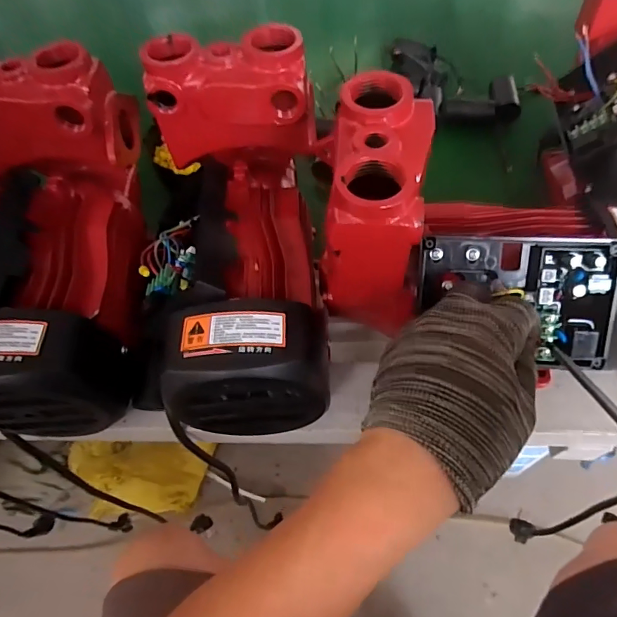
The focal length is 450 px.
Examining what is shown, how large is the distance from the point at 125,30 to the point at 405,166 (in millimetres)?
1801

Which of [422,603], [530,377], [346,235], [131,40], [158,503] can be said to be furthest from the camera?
[131,40]

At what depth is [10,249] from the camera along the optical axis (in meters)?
0.323

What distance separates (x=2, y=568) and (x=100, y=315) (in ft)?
3.934

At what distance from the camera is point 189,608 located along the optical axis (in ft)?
0.775

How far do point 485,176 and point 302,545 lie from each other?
0.452 metres

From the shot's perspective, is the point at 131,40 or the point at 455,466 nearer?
the point at 455,466

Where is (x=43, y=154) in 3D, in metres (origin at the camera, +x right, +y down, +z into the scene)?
(-0.209, -0.121, 0.352)

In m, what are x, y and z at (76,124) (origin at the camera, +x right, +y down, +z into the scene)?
(-0.166, -0.132, 0.319)

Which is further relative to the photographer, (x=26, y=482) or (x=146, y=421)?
(x=26, y=482)

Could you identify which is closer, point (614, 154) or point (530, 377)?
point (530, 377)

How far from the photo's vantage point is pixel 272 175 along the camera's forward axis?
1.229 feet

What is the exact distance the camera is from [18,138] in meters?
0.339

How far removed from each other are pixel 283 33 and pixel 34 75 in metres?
0.177

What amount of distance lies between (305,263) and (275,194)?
2.70 inches

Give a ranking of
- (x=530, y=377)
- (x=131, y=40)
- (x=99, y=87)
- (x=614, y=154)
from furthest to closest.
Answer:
(x=131, y=40) → (x=614, y=154) → (x=99, y=87) → (x=530, y=377)

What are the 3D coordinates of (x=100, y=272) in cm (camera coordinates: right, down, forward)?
(-16.1, -2.8, 34.6)

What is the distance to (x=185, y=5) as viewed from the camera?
1.678 metres

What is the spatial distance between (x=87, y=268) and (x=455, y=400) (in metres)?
0.281

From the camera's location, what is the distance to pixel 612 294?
28.2cm

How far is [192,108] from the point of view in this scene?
0.318 m

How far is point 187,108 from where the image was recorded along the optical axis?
0.317 meters

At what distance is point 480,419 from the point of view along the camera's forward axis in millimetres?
216
